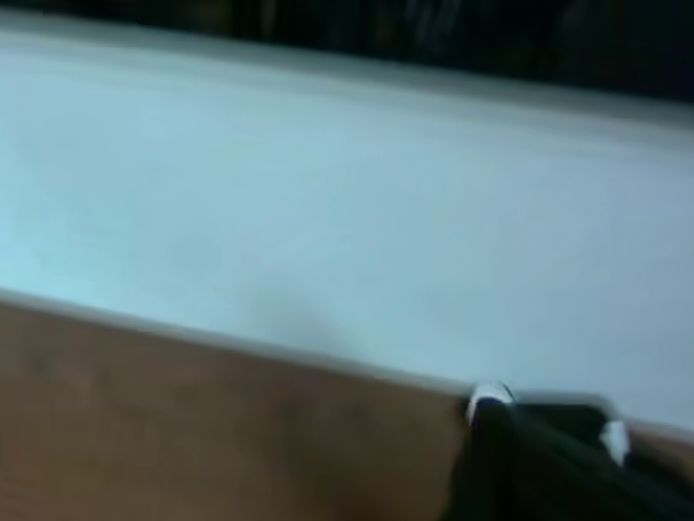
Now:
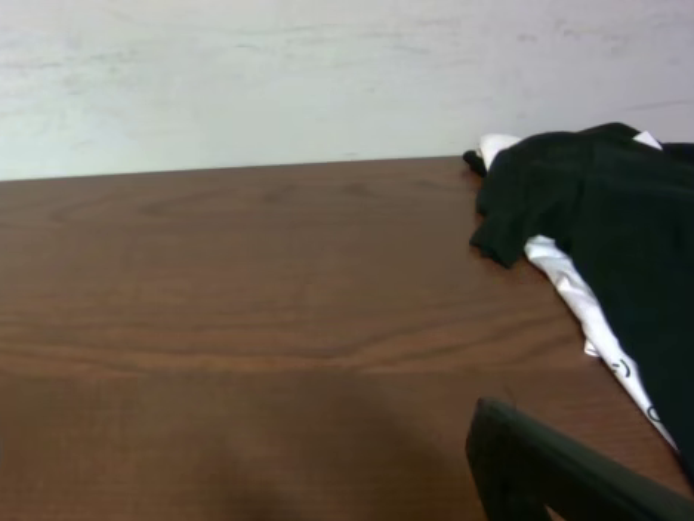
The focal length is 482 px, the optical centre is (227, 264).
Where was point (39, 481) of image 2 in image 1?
out of view
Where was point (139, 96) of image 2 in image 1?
[190, 296]
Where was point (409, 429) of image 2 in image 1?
out of view
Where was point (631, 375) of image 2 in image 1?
out of view
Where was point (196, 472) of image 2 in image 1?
out of view
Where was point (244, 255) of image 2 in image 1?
[251, 495]
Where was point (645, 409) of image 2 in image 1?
out of view
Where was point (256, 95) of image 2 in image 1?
[291, 319]
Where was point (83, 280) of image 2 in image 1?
[117, 493]
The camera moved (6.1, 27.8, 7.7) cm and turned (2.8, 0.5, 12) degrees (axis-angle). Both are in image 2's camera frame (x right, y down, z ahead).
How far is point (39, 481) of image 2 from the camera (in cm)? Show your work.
Same point in image 1: out of view, so can't triangulate
Depth by eye ~ 26.6 cm
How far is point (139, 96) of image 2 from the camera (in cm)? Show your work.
Same point in image 1: (190, 296)
Lens distortion: small
Corrected for the turn = (190, 296) rotated by (-2.8, -0.5, -12) degrees = (196, 327)
Disparity in y = 327 - 96 = 231 px
Pixels from centre = 327 - 264 = 63 px
Depth = (focal length * move down - pixels from centre * move ahead) / disparity = (482 * 27.8 - 63 * 7.7) / 231 = (13399.6 - 485.1) / 231 = 12914.5 / 231 = 55.9 cm
